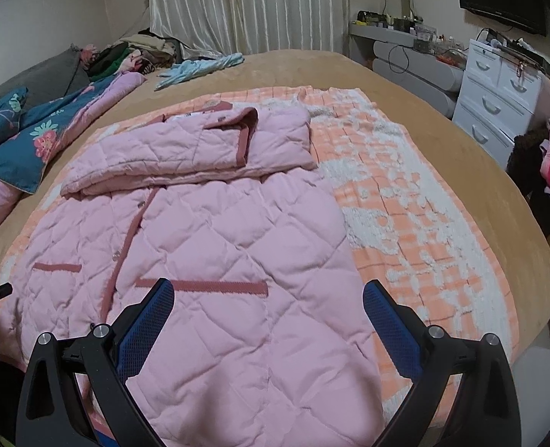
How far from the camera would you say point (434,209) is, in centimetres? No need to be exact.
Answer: Point (434,209) lies at roughly 29 cm from the camera.
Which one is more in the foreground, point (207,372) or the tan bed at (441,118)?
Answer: Of point (207,372) and the tan bed at (441,118), the one in front from the camera's view is point (207,372).
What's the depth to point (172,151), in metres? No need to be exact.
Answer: The distance from the camera to point (172,151) is 0.33 m.
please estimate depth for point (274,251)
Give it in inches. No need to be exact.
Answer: The camera sees point (274,251) at a depth of 9 in.
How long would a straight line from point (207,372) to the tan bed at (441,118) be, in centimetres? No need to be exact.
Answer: A straight line from point (207,372) to the tan bed at (441,118) would be 77 cm long.
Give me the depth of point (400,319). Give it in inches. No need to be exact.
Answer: The distance between the lens and point (400,319) is 3 in.
